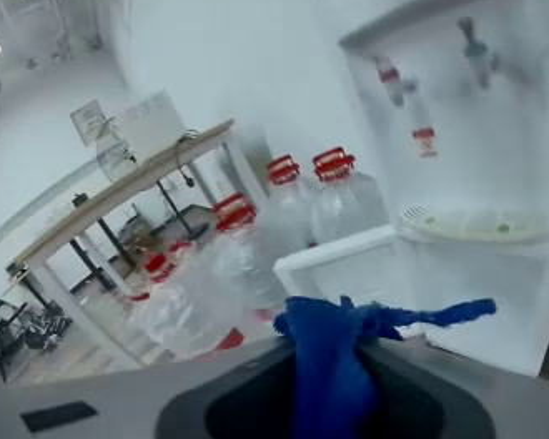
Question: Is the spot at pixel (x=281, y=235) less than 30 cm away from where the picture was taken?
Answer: No

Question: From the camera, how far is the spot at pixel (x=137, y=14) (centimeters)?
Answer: ~165.2 cm

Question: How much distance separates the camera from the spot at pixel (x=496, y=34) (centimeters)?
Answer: ~15.0 cm

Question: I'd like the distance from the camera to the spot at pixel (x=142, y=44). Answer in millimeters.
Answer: ~1864 mm

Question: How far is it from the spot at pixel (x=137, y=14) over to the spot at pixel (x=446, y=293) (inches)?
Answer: ~104.7 in

